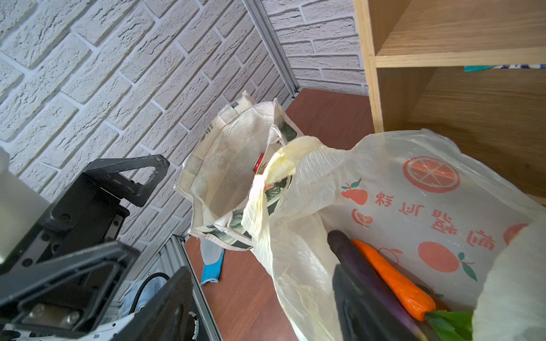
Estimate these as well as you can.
**Question:** Is the green leaf at pixel x=454, y=322 to the left or right of the gripper in the image?
**Answer:** Right

**Question:** Imagine sliding the carrot at pixel x=392, y=283 to where the green leaf at pixel x=454, y=322 is: how far left/right, up/down and forward/back does it go, by the camera's axes?
**Answer:** 5.6 centimeters to the right, 2.7 centimeters down and 3.7 centimeters back

